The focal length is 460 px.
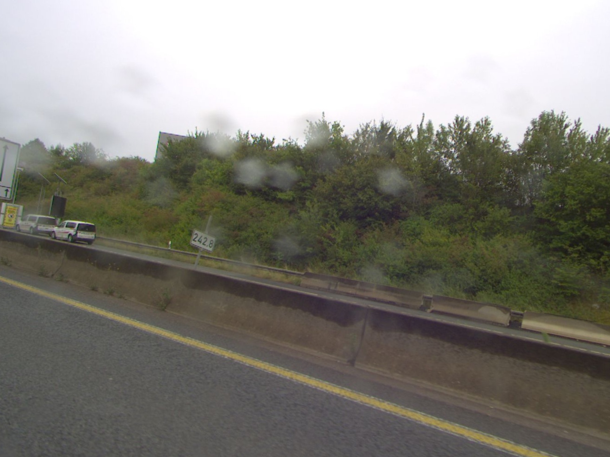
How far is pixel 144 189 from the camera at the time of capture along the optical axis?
58.3m

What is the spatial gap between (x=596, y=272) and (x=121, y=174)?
5978 centimetres

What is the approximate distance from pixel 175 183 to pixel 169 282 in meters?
51.9

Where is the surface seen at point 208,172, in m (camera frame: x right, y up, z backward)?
(-10.19, 5.79, -51.14)

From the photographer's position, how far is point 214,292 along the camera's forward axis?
801 centimetres

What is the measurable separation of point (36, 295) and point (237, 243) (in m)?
30.4

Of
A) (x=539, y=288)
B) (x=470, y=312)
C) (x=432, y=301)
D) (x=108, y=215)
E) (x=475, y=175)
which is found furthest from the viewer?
(x=108, y=215)

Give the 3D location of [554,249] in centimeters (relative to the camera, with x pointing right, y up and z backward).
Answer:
(1656, -132, -2863)

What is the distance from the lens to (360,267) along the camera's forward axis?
106ft

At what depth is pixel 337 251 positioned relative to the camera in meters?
33.8

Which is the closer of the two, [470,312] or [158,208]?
[470,312]

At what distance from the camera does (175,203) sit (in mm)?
51694

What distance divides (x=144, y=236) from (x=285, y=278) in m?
17.8

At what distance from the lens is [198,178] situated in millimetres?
53297

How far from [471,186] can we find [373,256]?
333 inches

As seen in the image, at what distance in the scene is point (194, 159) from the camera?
60.6 meters

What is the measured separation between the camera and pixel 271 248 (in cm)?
3702

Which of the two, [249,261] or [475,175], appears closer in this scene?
[475,175]

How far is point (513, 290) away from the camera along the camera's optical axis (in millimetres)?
25265

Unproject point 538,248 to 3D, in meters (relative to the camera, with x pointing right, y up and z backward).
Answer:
(14.77, -1.23, -27.45)

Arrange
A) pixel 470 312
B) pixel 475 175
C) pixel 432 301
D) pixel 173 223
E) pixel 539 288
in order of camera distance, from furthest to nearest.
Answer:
pixel 173 223, pixel 475 175, pixel 539 288, pixel 432 301, pixel 470 312

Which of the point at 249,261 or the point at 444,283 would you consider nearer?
the point at 444,283

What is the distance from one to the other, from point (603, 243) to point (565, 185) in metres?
4.25
